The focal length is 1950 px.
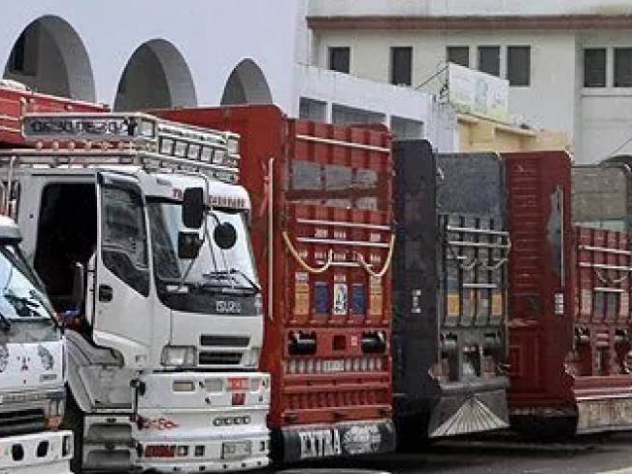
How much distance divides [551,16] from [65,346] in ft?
179

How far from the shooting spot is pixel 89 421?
14861 millimetres

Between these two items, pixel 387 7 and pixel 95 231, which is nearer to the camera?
pixel 95 231

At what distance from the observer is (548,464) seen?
22160mm

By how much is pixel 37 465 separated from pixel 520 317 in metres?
10.3

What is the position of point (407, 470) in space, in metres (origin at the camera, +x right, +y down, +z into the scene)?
(0.99, 2.54, 21.21)

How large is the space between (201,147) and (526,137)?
43.9 m

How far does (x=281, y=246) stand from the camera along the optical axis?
17.3 metres

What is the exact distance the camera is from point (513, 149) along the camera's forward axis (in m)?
57.6

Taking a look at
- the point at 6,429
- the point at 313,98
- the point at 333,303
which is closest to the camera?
the point at 6,429

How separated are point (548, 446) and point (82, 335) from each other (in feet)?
38.1

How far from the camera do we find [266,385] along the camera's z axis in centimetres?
1599

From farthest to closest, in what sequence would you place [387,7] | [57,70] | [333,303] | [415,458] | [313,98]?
1. [387,7]
2. [313,98]
3. [57,70]
4. [415,458]
5. [333,303]

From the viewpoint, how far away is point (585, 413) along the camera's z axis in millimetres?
22374

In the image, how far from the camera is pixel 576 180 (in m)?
26.0

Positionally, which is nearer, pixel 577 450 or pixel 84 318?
pixel 84 318

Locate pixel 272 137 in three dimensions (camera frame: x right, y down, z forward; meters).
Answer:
(-0.39, -0.89, 17.40)

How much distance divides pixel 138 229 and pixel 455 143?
37507mm

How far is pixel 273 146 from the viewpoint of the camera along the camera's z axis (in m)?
17.4

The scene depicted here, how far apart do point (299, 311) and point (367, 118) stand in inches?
1211

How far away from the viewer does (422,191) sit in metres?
19.7

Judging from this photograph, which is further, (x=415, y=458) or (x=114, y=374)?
(x=415, y=458)

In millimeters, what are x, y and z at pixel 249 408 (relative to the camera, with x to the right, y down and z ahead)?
(-537, 1375, 15638)
